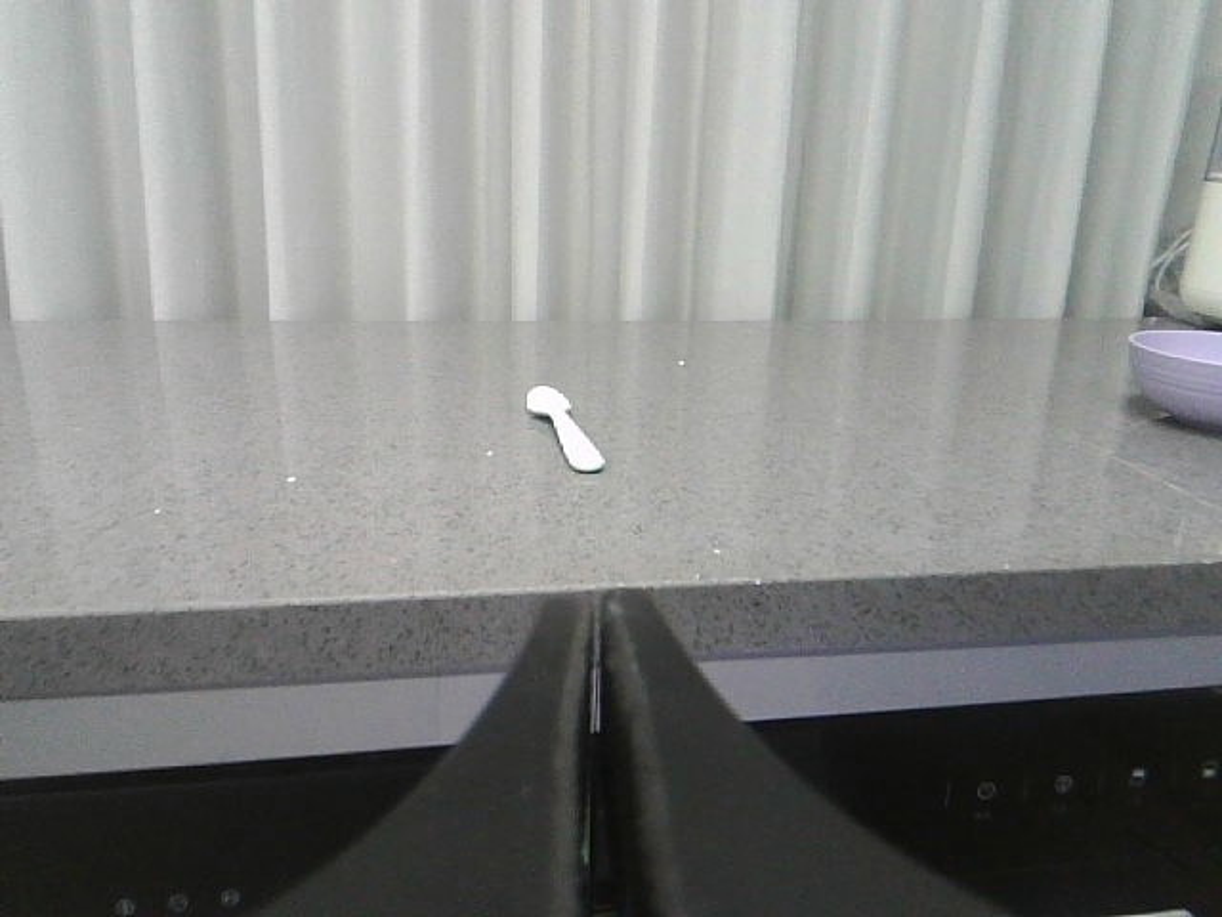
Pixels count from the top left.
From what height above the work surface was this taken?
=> 0.202 m
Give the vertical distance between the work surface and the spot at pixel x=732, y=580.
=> 0.000 m
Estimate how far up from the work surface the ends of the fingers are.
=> 0.138 m
